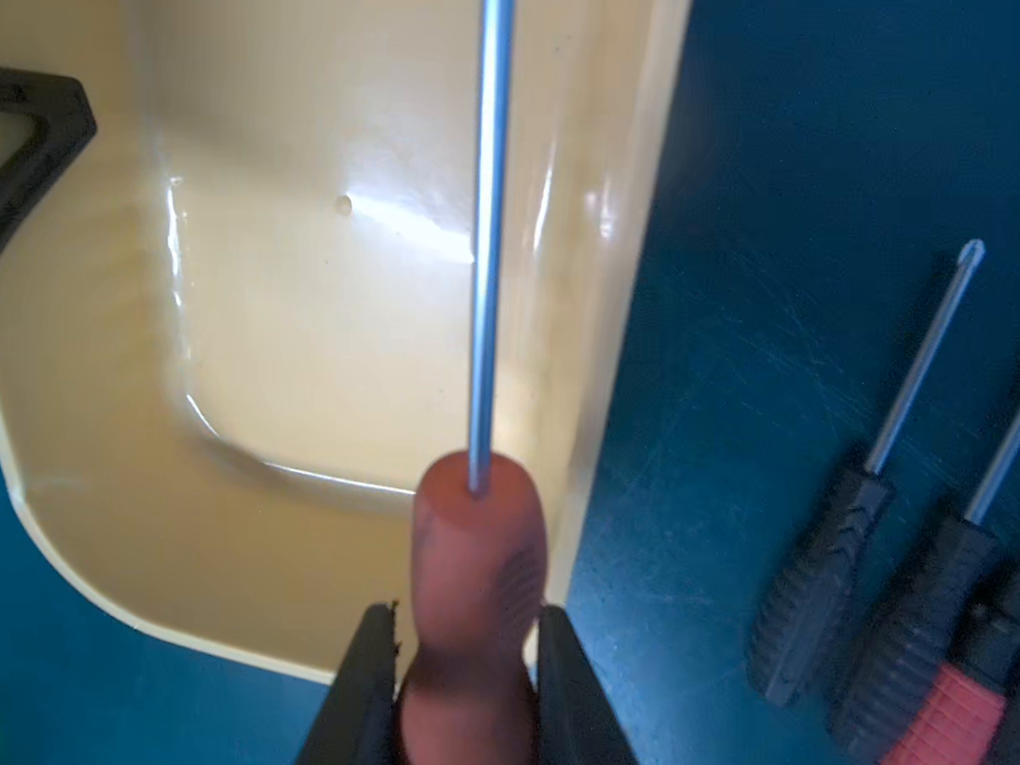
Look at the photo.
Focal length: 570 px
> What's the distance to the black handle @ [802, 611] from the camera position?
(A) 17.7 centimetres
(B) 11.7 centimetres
(A) 17.7 centimetres
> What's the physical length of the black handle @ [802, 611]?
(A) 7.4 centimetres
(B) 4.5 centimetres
(A) 7.4 centimetres
